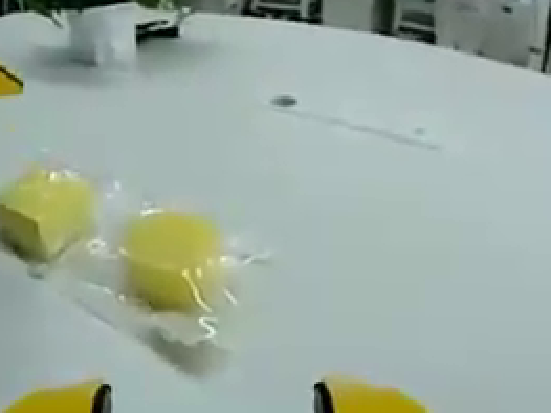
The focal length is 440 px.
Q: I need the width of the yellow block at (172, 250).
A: 7.2 cm
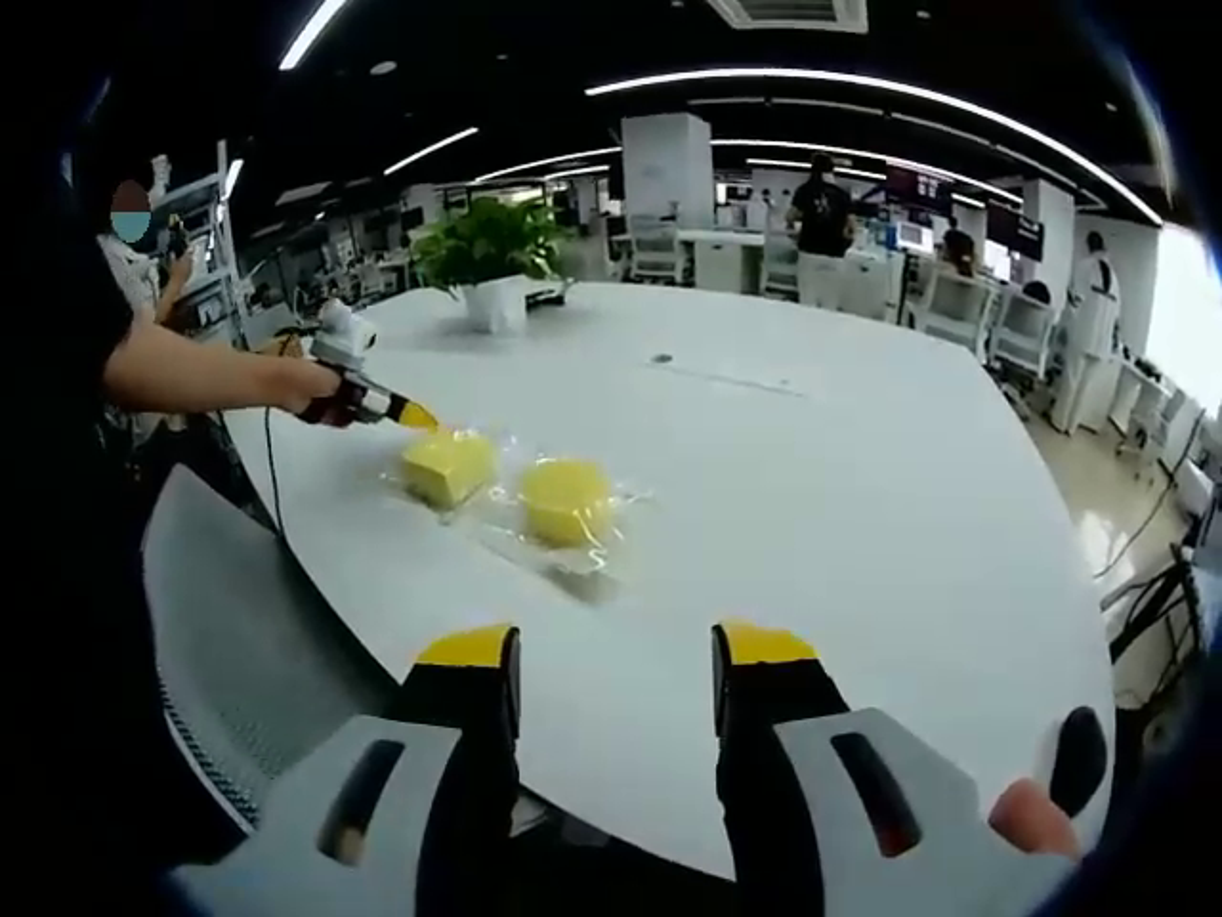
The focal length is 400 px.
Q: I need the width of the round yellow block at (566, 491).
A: 7.1 cm
